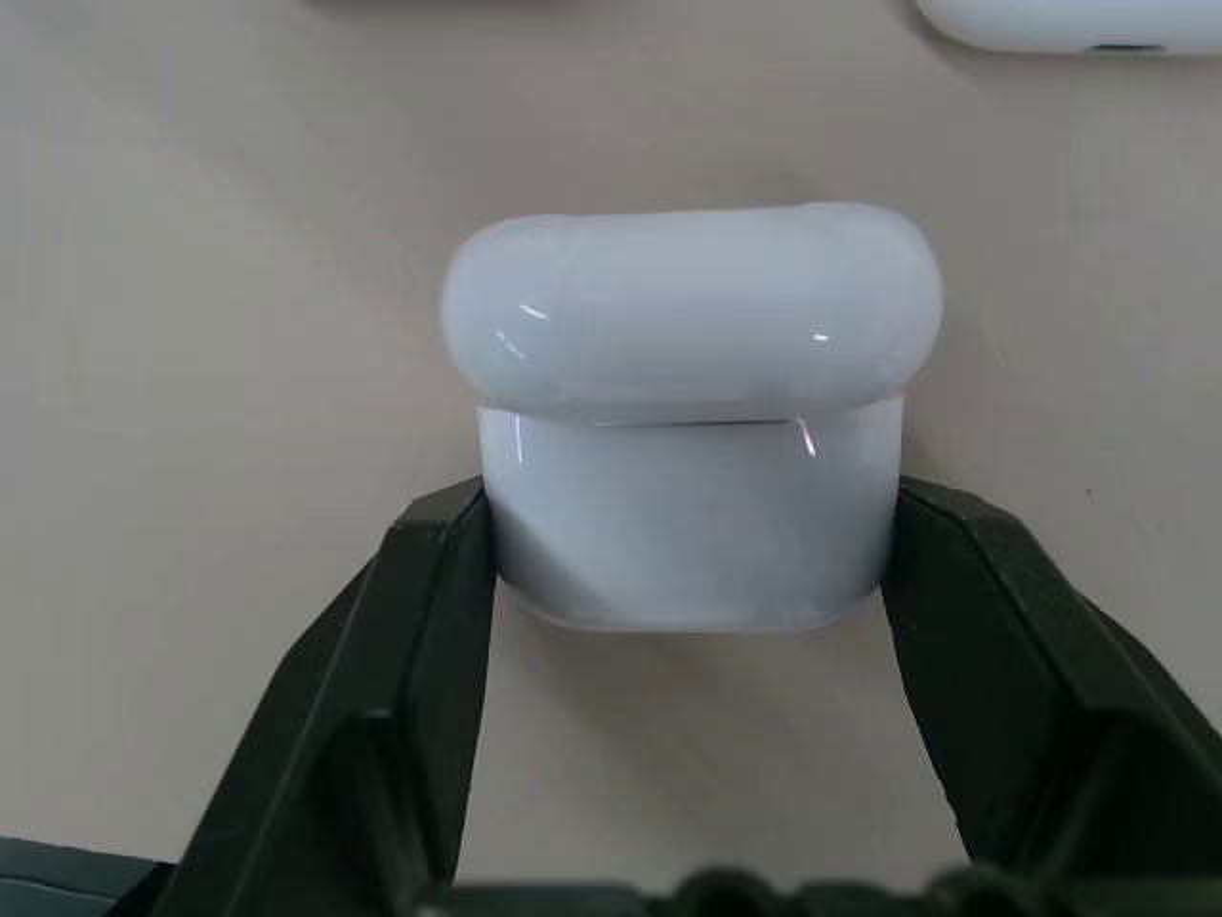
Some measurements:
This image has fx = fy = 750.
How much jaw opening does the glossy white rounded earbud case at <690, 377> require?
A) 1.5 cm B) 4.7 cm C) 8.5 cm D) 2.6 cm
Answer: B
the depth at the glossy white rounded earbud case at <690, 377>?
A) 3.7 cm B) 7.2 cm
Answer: B
